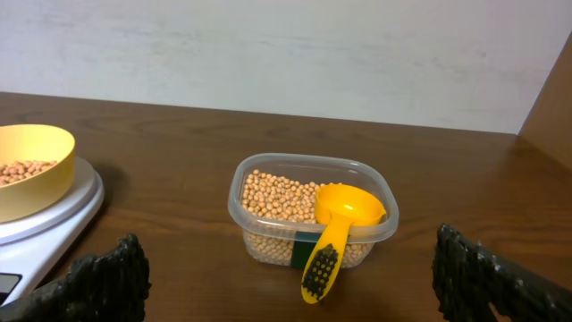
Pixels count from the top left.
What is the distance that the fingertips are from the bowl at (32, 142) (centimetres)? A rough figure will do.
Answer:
35 centimetres from the fingertips.
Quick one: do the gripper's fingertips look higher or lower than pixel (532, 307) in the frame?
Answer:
The gripper's fingertips are higher in the frame.
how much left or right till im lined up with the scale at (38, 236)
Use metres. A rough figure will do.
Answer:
Roughly 0.23 metres to the left for the scale at (38, 236).
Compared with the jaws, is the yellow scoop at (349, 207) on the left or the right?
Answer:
Should be right.
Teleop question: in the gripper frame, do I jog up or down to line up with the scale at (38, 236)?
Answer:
To aim directly at the scale at (38, 236), the end effector must shift, in its own frame, down.
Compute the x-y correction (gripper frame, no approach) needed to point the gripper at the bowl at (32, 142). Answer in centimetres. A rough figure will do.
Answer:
In the end effector's frame, pointing the fingers straight at the bowl at (32, 142) calls for a shift of 27 centimetres to the left and 4 centimetres down.
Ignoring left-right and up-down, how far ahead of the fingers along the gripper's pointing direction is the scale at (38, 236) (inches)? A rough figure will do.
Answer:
6 inches more.
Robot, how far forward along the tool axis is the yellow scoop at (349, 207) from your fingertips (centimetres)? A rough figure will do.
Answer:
18 centimetres from the fingertips.
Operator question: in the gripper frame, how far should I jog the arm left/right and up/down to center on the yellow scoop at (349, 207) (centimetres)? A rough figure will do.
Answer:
The in-plane displacement from the gripper axis to the yellow scoop at (349, 207) amounts to 7 centimetres to the right and 10 centimetres down.
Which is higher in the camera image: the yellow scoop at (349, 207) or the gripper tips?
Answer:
In the camera image, the yellow scoop at (349, 207) appears higher than the gripper tips.
